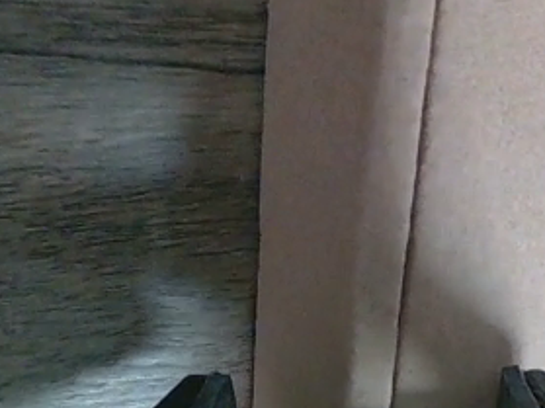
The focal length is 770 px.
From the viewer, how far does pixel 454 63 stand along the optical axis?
7.6cm

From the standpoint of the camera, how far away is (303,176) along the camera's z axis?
0.304ft

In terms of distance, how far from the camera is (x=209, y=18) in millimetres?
96

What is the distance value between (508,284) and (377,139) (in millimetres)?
27

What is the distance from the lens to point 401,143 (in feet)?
0.253

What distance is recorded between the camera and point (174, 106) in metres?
0.099

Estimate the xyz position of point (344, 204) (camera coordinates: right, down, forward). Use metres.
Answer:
(0.008, 0.000, 0.083)

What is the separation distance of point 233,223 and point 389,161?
0.036m

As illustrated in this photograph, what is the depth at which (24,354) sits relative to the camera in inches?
4.07

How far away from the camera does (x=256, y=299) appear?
115 mm

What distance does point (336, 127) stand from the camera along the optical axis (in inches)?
3.27

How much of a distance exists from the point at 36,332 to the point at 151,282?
0.61 inches

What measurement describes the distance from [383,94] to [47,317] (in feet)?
0.178

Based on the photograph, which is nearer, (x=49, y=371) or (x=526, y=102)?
(x=526, y=102)

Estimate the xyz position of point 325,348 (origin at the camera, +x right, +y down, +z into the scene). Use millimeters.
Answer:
(6, 17, 91)

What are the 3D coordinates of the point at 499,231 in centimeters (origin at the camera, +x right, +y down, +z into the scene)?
(2.6, 0.3, 8.6)

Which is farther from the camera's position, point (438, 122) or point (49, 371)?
point (49, 371)

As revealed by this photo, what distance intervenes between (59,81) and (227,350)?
47 mm

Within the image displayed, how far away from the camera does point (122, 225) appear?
0.102m

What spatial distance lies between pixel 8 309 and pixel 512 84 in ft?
0.219
